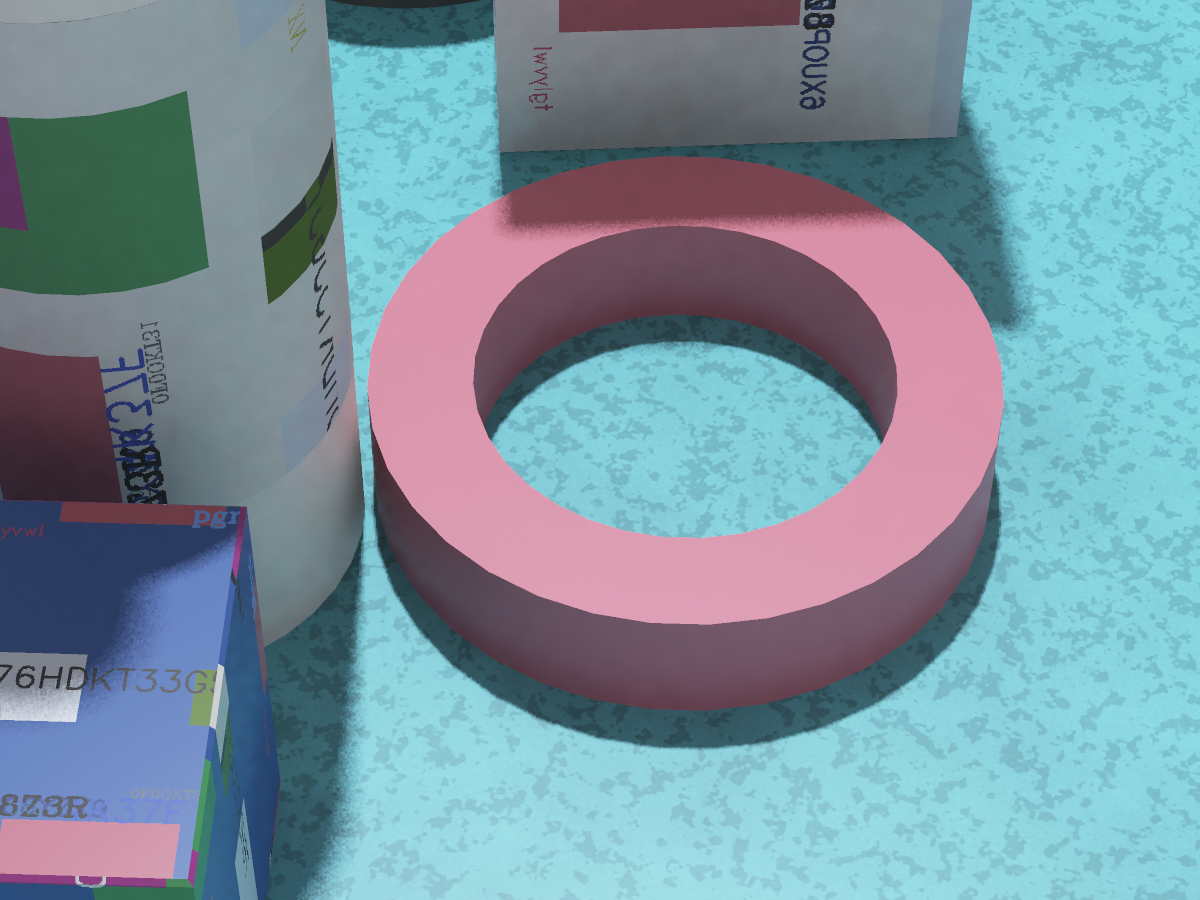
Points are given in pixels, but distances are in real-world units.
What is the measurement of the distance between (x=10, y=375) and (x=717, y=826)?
5.49 inches

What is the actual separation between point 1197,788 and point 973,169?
0.154 m

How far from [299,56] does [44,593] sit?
3.50 inches

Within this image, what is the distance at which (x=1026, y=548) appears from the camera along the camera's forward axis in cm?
58.0

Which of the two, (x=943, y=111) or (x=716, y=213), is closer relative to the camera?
(x=716, y=213)

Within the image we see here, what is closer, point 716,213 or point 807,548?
point 807,548

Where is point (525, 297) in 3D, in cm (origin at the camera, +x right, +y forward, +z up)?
(-1.4, 59.5, 2.8)

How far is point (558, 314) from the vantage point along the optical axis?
607 millimetres

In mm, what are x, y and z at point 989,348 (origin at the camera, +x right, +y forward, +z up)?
(70, 580, 18)

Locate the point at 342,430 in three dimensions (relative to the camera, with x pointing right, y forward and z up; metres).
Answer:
(-0.044, 0.552, 0.003)

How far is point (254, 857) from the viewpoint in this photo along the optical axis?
0.512 meters

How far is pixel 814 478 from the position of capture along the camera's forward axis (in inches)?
23.26

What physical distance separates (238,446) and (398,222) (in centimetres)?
12.1

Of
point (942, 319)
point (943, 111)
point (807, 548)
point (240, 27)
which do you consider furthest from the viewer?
point (943, 111)

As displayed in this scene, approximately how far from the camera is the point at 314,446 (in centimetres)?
54.2

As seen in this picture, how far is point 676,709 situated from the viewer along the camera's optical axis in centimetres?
55.6

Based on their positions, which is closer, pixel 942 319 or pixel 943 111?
pixel 942 319

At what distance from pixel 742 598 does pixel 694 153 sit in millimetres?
137

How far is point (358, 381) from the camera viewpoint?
23.88 inches

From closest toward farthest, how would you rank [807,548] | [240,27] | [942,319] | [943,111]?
1. [240,27]
2. [807,548]
3. [942,319]
4. [943,111]

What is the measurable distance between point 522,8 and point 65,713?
8.18 inches

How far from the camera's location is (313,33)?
0.488 metres

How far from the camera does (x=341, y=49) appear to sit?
669mm
